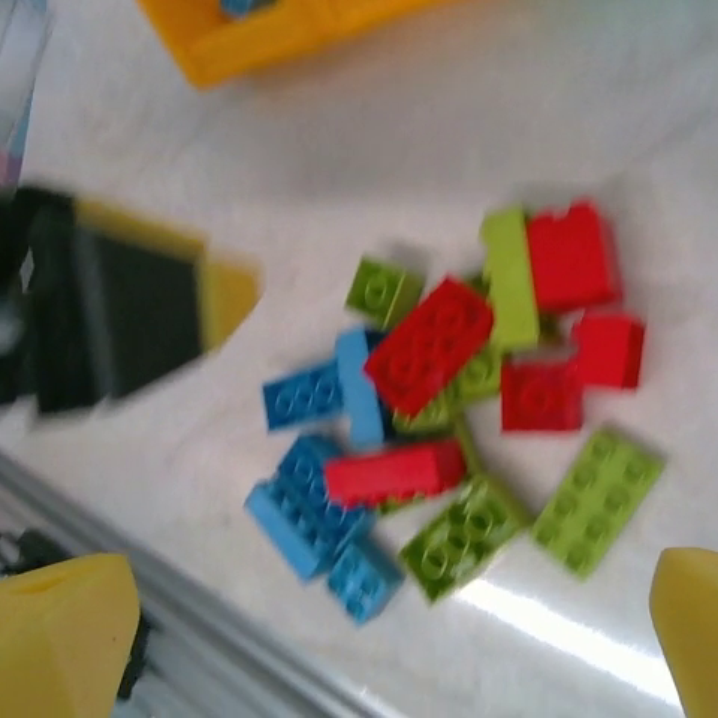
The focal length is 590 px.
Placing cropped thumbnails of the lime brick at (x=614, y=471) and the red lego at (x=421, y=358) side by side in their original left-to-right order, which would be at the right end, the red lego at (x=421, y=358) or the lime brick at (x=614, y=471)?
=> The lime brick.
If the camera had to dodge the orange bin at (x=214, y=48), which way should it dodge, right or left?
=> Right.
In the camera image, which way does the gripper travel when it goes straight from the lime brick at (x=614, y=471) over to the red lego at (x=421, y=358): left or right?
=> Left.
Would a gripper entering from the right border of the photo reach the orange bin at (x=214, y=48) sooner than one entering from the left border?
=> No.
